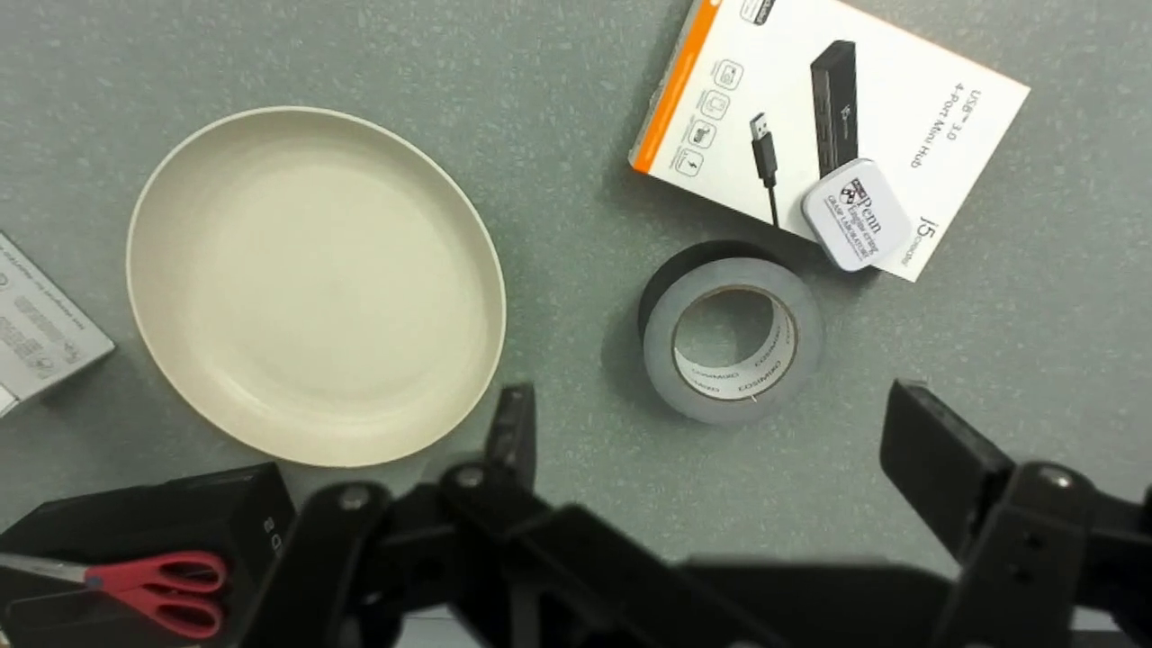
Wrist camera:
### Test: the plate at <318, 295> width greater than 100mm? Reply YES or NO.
YES

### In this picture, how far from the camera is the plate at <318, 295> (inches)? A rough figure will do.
around 18in

